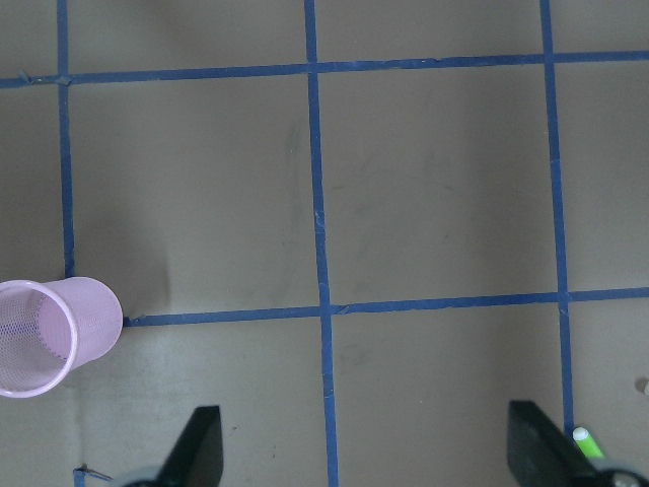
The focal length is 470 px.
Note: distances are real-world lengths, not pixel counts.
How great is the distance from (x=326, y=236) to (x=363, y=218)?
0.136 ft

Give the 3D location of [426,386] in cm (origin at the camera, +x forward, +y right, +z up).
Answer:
(46.9, 9.9, -14.2)

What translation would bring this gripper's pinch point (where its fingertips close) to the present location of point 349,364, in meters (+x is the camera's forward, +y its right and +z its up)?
(0.307, 0.011, -0.062)

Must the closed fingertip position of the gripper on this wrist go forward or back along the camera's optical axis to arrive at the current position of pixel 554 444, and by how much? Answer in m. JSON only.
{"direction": "back", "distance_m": 0.044}

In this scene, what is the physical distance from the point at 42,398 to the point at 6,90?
0.992ft

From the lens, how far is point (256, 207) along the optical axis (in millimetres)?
465

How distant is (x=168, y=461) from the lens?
4.49 inches

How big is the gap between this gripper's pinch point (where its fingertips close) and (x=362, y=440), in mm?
337

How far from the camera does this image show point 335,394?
1.530 feet

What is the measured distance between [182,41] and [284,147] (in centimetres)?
14.5

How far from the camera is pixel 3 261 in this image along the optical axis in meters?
0.457

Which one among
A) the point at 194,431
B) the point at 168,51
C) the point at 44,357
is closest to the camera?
the point at 194,431

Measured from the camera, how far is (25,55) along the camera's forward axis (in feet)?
1.504

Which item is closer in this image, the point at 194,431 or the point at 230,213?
the point at 194,431

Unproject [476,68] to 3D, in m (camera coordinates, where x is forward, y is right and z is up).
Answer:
(0.471, 0.149, 0.175)

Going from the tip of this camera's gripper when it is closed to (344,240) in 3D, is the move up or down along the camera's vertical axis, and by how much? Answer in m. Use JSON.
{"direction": "up", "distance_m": 0.060}

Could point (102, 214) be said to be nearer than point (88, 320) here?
No

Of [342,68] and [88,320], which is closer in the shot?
[88,320]

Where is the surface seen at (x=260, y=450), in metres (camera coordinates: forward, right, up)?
(0.464, -0.065, -0.204)

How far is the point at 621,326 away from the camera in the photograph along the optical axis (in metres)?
0.474

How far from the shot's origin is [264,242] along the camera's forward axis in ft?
1.526

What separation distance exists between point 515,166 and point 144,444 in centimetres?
45.8

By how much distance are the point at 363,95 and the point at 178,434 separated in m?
0.380

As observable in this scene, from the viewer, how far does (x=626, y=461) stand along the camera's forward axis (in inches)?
18.64

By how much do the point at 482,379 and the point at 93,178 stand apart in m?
0.432

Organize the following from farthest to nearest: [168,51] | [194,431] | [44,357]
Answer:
[168,51]
[44,357]
[194,431]

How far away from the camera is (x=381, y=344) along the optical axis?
0.468 m
